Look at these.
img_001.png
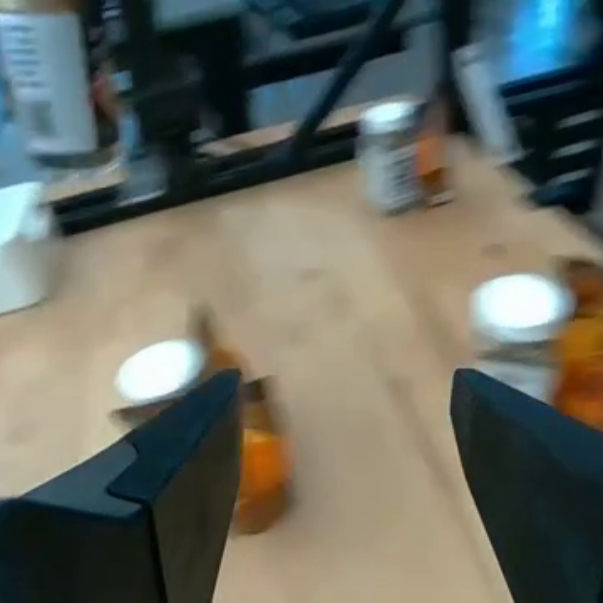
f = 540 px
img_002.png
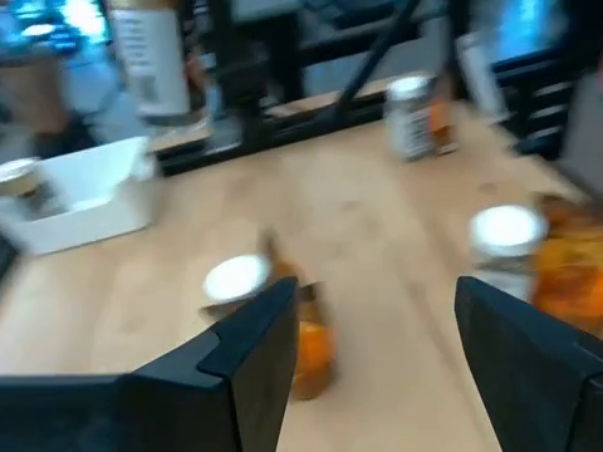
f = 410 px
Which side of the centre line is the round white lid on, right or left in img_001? right
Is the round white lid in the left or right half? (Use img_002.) right
